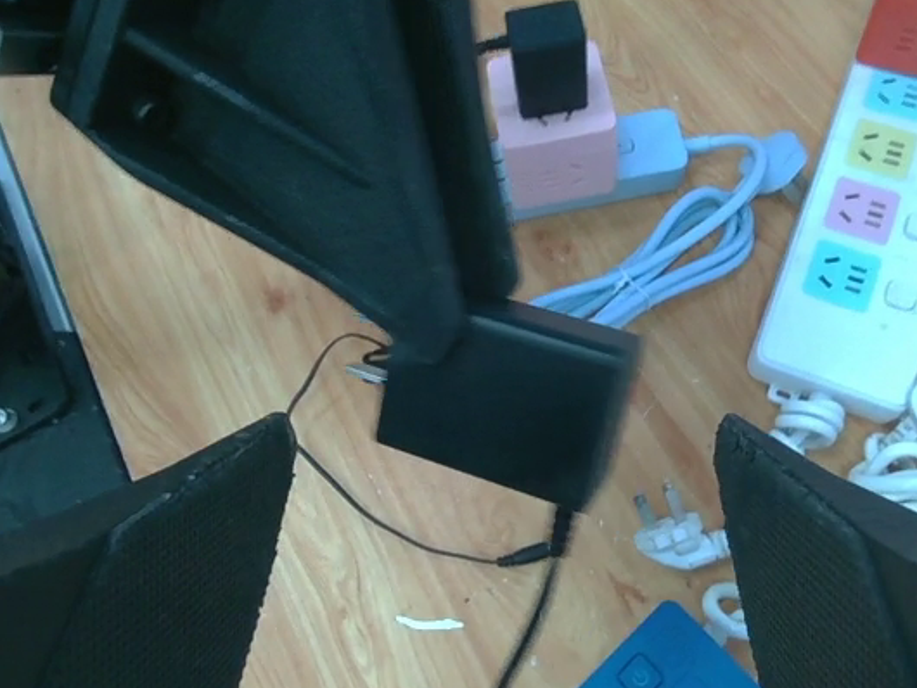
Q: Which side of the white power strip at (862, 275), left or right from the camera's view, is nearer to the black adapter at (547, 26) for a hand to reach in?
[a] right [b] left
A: [b]
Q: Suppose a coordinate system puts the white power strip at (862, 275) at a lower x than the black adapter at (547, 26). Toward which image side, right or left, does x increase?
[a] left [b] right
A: [a]
